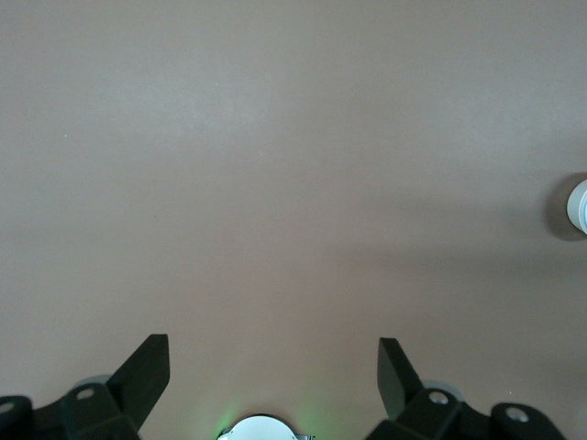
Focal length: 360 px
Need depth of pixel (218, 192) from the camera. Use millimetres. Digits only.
633
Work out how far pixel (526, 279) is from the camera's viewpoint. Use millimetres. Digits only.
646
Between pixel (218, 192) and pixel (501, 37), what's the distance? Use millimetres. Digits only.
531
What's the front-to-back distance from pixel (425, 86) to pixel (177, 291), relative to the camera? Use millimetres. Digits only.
92
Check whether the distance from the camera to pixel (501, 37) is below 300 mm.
No.
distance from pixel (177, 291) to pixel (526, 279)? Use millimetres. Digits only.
650
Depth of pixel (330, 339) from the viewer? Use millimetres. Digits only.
685
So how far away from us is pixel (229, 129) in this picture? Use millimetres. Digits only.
610
